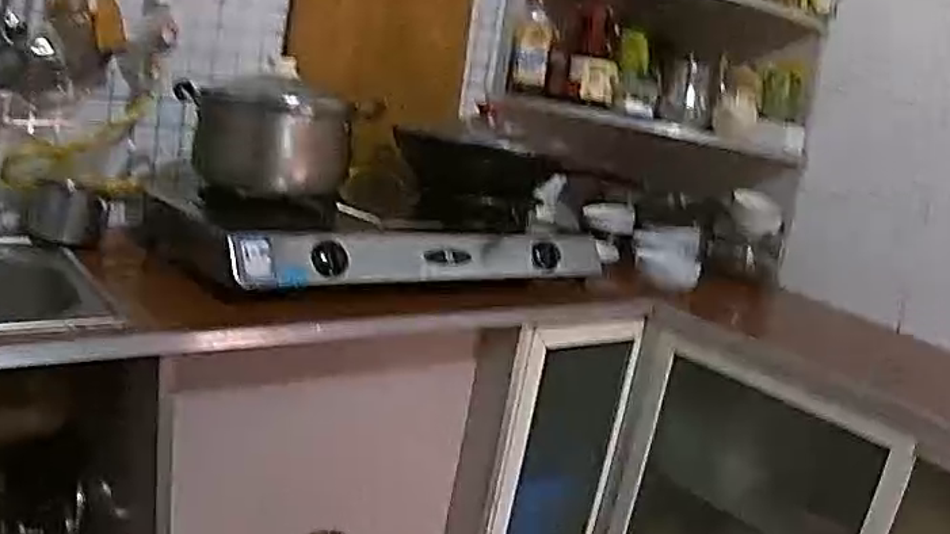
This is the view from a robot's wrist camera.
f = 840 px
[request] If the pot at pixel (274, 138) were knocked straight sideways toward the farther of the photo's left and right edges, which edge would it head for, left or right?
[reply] Right.
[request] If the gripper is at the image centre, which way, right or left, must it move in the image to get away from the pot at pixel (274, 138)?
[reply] Right.
